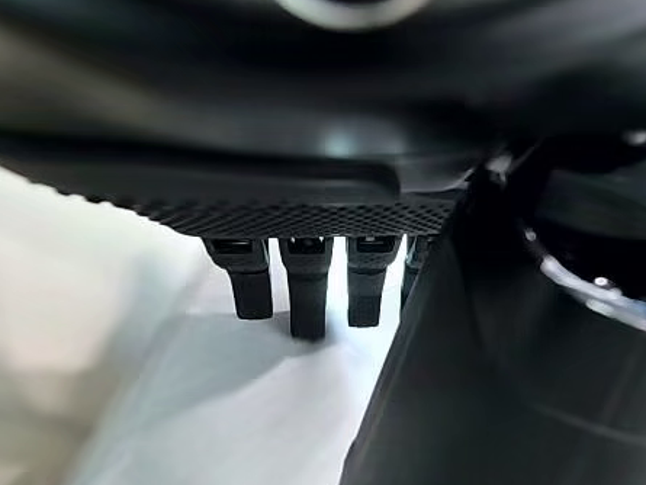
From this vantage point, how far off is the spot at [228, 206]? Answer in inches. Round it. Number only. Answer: 3
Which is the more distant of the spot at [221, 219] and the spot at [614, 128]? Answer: spot at [221, 219]
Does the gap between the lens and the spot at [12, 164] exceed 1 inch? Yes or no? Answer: yes
